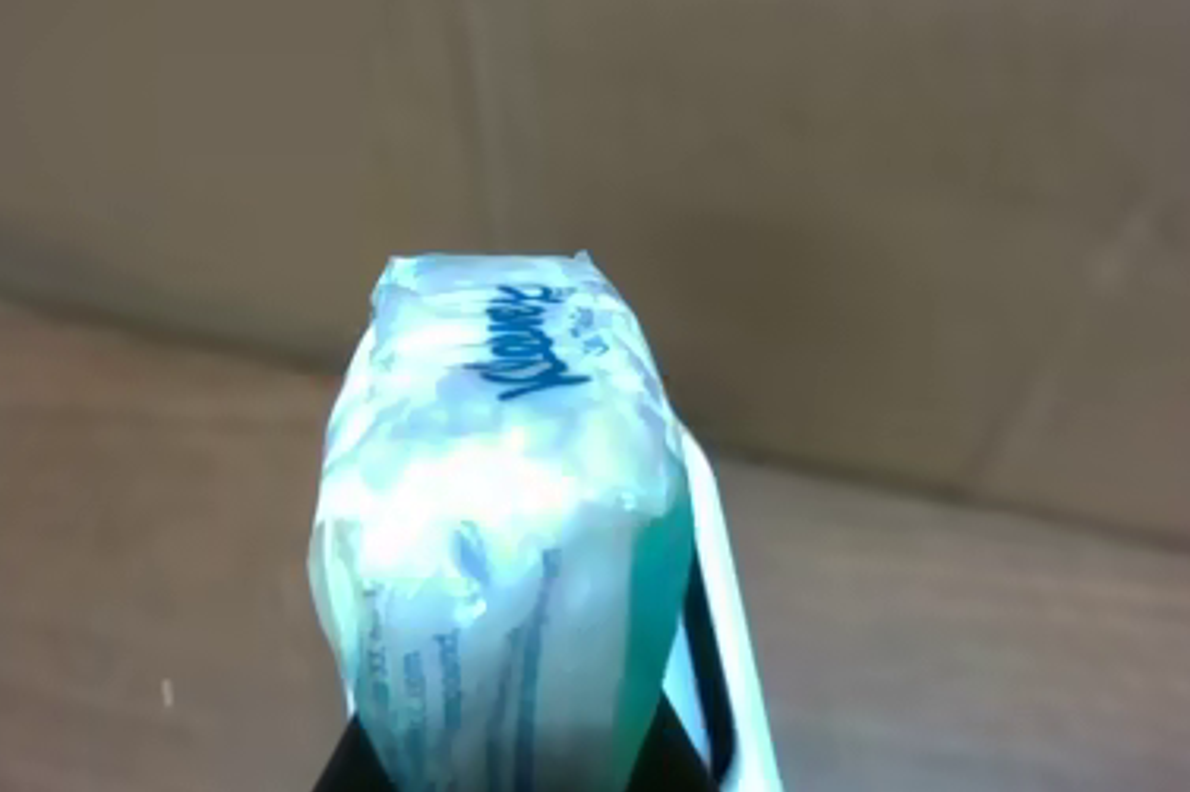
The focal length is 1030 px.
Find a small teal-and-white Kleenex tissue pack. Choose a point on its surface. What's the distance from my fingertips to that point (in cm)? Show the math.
Where the fingertips would meet: pixel (550, 709), depth ≈ 9.5 cm
Small teal-and-white Kleenex tissue pack: pixel (503, 544), depth ≈ 6.6 cm
Forward = object depth - fingertip depth = 6.6 - 9.5 = -2.9 cm
Right of the fingertips ≈ -0.3 cm
Down from the fingertips ≈ -2.1 cm
Distance = √(forward² + right² + down²) = √((-2.9)² + (-0.3)² + (-2.1)²) = 3.6 cm
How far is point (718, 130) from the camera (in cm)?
22.7
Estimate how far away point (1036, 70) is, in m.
0.190
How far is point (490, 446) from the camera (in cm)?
6.9
